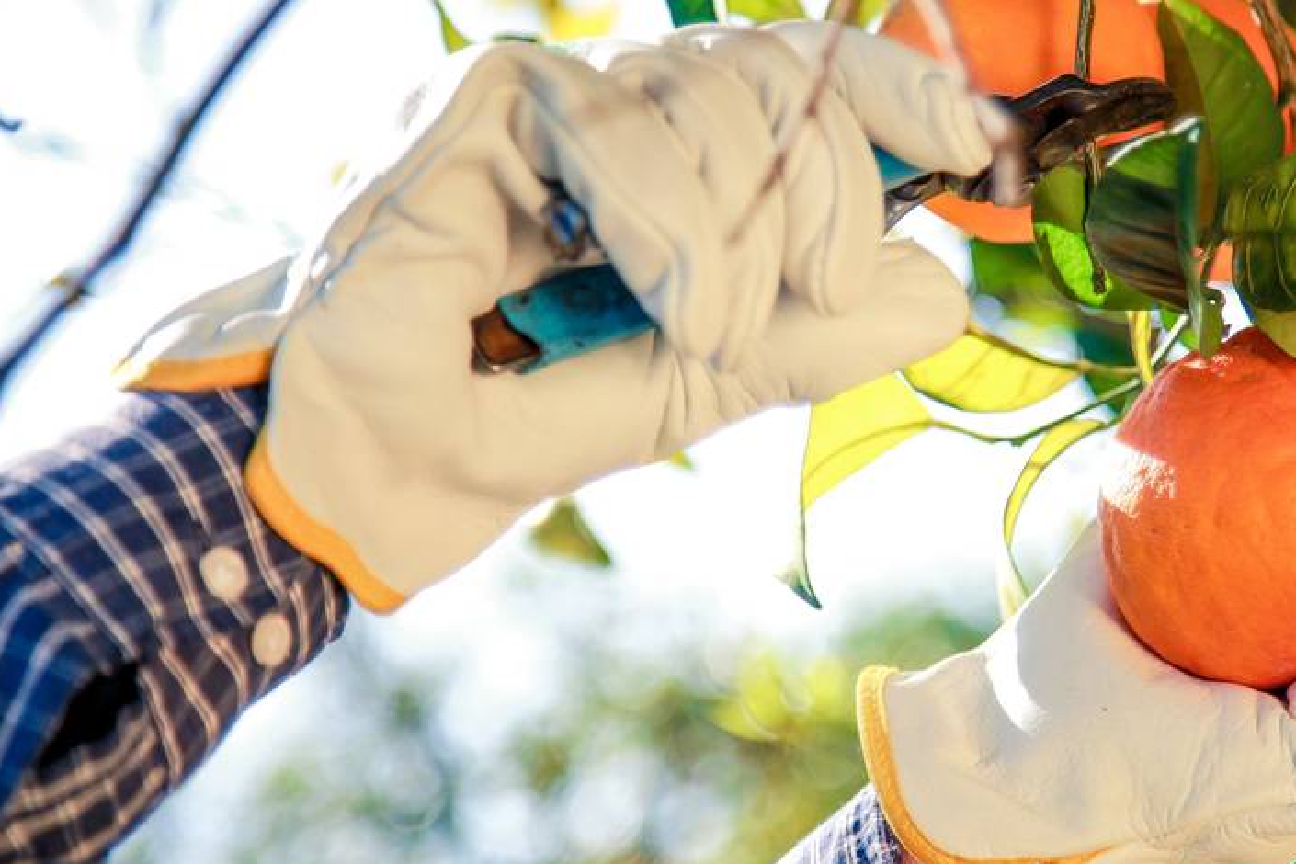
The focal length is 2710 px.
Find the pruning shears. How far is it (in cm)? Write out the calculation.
Position in the image: (903, 186)
Opposite edges: (473, 341), (1168, 92)
Apparent span = sqrt((1168 - 473)**2 + (341 - 92)**2) = 738 px
Actual span ~ 17.5 cm
Depth = focal length * actual span / apparent span = 2710 * 17.5 / 738 = 64.3 cm
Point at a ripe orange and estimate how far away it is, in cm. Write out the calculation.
Position in the image: (1252, 513)
Opposite edges: (1230, 679), (1274, 344)
Apparent span = sqrt((1274 - 1230)**2 + (679 - 344)**2) = 338 px
Actual span ~ 8.7 cm
Depth = focal length * actual span / apparent span = 2710 * 8.7 / 338 = 69.8 cm
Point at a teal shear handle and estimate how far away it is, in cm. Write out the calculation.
Position in the image: (587, 296)
Opposite edges: (473, 348), (907, 164)
Apparent span = sqrt((907 - 473)**2 + (348 - 164)**2) = 471 px
Actual span ~ 11.1 cm
Depth = focal length * actual span / apparent span = 2710 * 11.1 / 471 = 63.9 cm
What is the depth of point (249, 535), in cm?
63.6
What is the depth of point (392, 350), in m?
0.62
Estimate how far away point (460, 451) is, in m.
0.65
